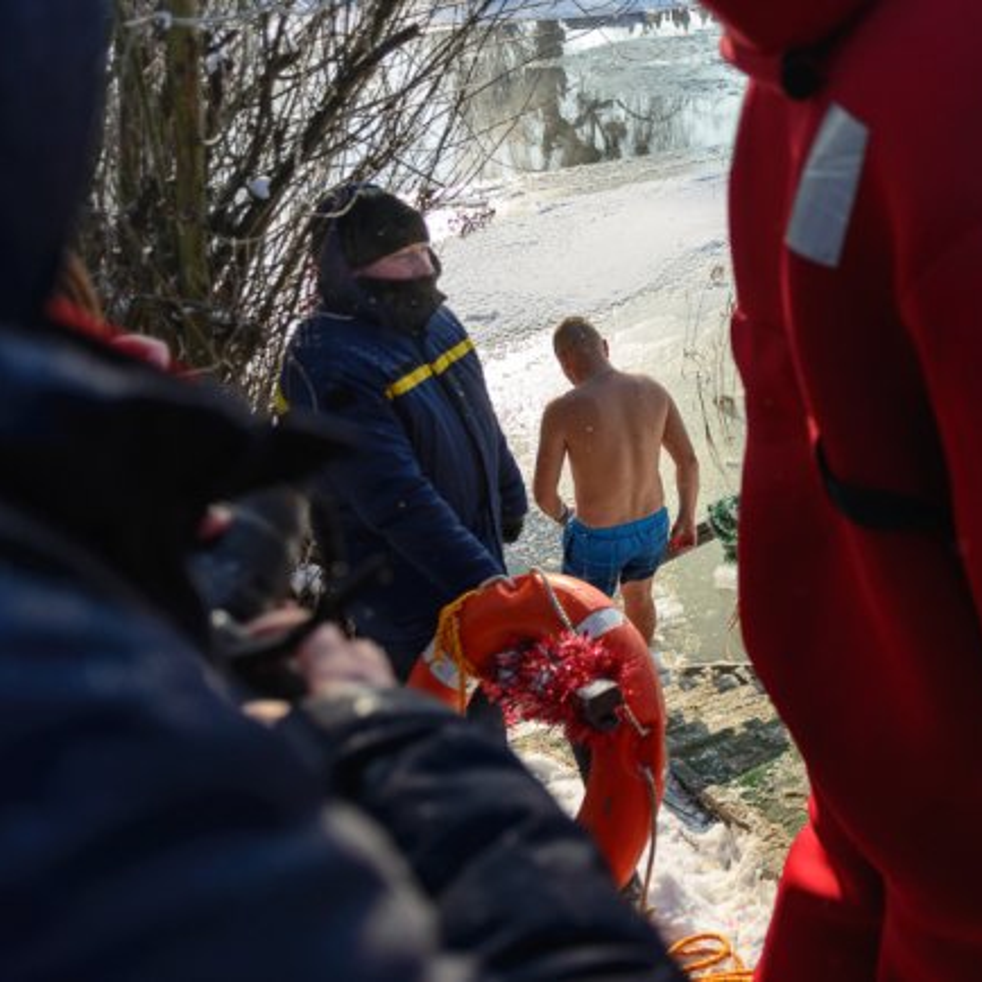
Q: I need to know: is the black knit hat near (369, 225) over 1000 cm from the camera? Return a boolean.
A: false
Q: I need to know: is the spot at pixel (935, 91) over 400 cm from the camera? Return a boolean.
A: false
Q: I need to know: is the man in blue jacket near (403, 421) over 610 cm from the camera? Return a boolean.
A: false
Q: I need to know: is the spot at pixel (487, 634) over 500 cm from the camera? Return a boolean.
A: false
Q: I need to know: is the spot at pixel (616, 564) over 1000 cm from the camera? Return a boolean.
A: false
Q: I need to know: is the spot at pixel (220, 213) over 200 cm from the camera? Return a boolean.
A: true
